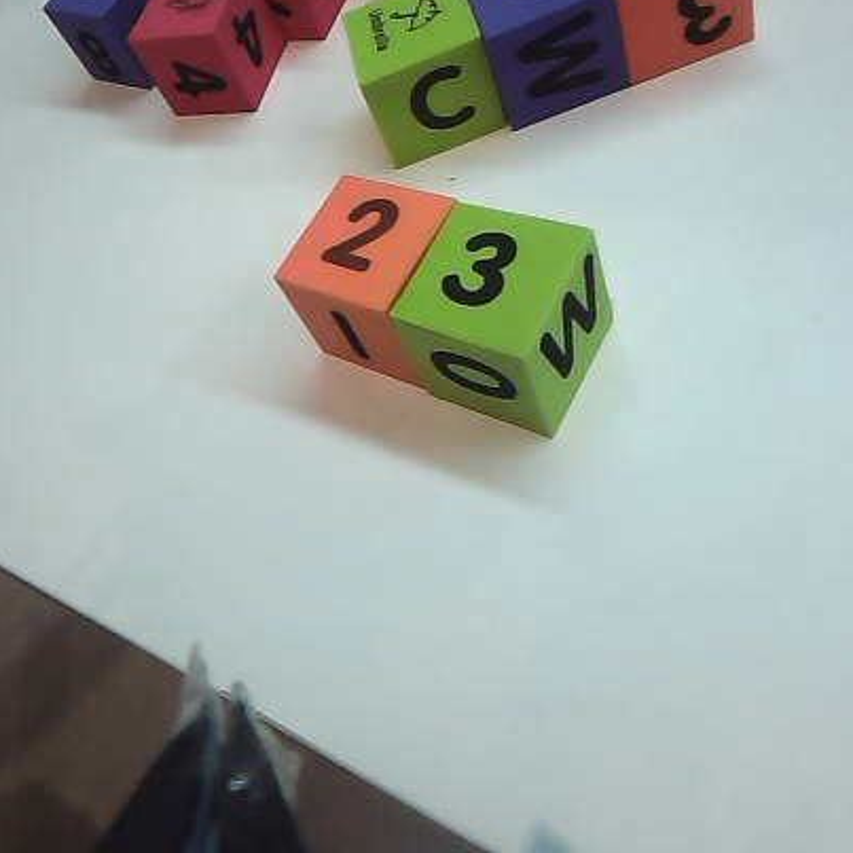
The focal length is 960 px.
Distance from the jaw tips to the purple block seen at (545, 5) along the approach axis? Tell me briefly.
About 32cm.
How far does the TCP still need to travel forward to reach the level of the lime-green cube seen at (502, 314)? Tell me briefly.
About 20cm.
Where does the purple block seen at (545, 5) sit laterally compared with the fingertips? Tell me briefly.
Estimate: 9cm right.
Should you shift left or right to be lined up with the lime-green cube seen at (502, 314)? Tell me briefly.
I'm going with right.
